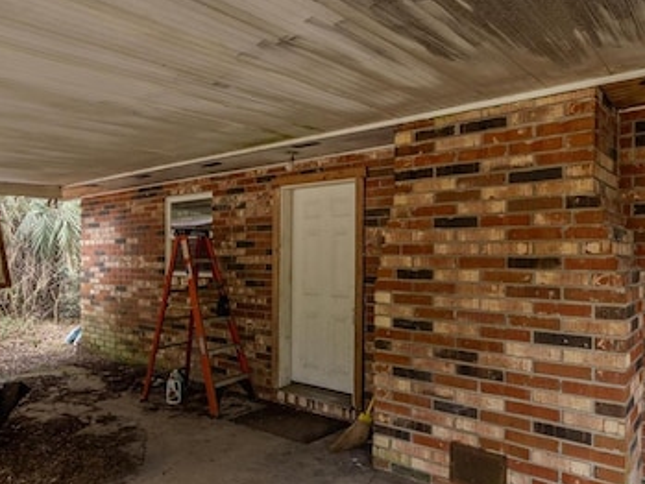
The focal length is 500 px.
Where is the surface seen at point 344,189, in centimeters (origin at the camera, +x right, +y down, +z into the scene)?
(20, -47, 450)

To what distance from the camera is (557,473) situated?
2.54 meters

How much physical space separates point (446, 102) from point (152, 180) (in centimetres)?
397

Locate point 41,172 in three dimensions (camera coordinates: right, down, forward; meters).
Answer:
(-3.06, -0.74, 5.46)

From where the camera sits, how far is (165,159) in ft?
15.5

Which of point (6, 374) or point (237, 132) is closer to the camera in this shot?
point (237, 132)

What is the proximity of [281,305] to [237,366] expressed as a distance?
3.07 ft

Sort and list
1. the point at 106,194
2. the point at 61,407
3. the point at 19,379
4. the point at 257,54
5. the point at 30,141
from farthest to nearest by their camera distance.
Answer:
the point at 106,194 > the point at 19,379 > the point at 61,407 > the point at 30,141 > the point at 257,54

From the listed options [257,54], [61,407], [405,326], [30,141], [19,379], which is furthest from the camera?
[19,379]

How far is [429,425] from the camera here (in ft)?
9.91

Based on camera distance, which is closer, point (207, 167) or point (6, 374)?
point (207, 167)

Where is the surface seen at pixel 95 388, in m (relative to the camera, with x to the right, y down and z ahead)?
(-2.47, 1.61, 5.33)

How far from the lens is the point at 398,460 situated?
10.3 ft

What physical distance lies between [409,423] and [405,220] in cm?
131

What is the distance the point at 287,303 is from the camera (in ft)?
15.9

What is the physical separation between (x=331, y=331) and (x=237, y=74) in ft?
8.82

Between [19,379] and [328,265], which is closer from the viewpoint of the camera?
[328,265]

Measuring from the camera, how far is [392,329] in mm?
3245

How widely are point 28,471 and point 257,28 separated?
3153 mm

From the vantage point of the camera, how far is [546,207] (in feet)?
8.78

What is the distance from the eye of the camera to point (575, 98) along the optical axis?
261 cm

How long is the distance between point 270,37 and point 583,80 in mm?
1600

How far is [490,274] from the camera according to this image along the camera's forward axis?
112 inches
